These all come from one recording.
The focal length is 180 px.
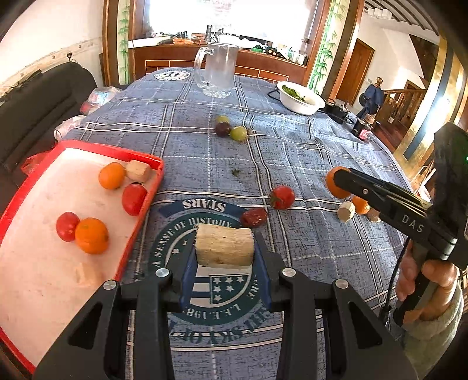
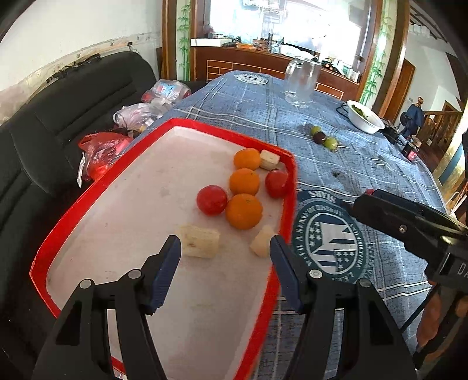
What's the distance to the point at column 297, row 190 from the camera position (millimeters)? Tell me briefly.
The point at column 297, row 190 sits about 227 millimetres away.

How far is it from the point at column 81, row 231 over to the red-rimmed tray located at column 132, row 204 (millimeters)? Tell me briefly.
Around 67 millimetres.

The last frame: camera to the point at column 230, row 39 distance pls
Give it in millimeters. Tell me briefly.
952 millimetres.

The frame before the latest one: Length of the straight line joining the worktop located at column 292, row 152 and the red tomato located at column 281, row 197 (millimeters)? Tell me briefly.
Best guess: 132 millimetres.

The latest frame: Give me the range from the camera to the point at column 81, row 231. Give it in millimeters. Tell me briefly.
It's 143 millimetres away.

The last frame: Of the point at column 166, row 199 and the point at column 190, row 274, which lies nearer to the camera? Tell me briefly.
That would be the point at column 190, row 274.

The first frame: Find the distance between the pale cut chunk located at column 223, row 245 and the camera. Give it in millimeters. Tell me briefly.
103 millimetres, roughly.

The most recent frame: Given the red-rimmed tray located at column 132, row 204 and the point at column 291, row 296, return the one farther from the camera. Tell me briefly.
The more distant is the red-rimmed tray located at column 132, row 204.

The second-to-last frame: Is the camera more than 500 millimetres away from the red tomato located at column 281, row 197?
nope

